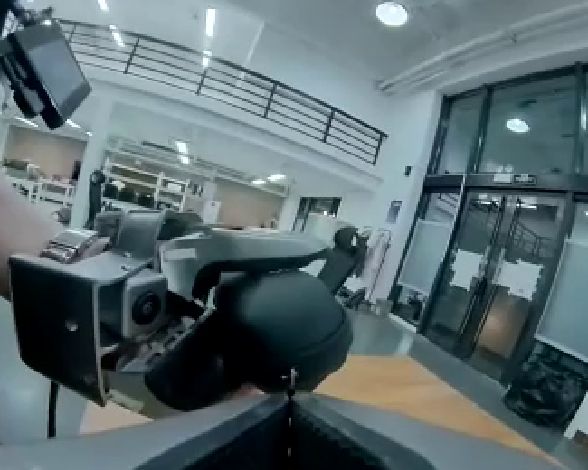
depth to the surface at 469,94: 4.05 m
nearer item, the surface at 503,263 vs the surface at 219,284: the surface at 219,284
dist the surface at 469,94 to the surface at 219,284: 5.54 m
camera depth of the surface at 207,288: 0.16 m
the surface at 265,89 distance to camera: 4.44 m
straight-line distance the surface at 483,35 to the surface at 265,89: 3.53 m
